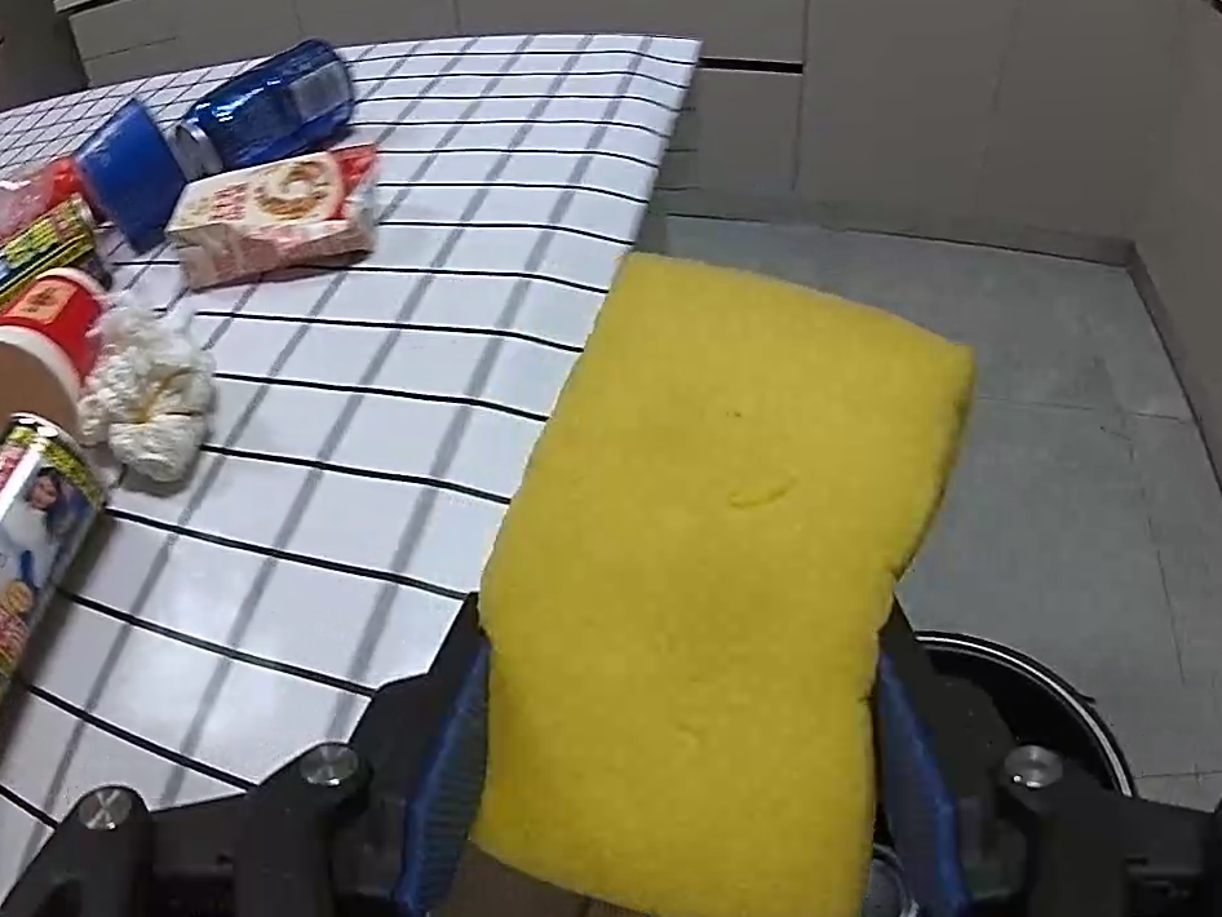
If this photo were rotated 90 degrees clockwise, would the crumpled tissue end up below or above the yellow sponge? Answer: Above.
Suppose the yellow sponge and the crumpled tissue were aligned directly in front of the lens, one behind the other. Which would hide the other, the crumpled tissue or the yellow sponge? Answer: The yellow sponge.
If a function returns true when its first argument is farther from the camera, does `check(the yellow sponge, the crumpled tissue)` return true? Answer: No.
Sliding a ruler held flat across the picture from its bottom edge upward, which of the yellow sponge or the crumpled tissue does the ruler reach first? Answer: The yellow sponge.
Suppose the crumpled tissue stays put and the yellow sponge gets nudged away from it. Seen from the camera, does the yellow sponge slide right or left? Answer: Right.
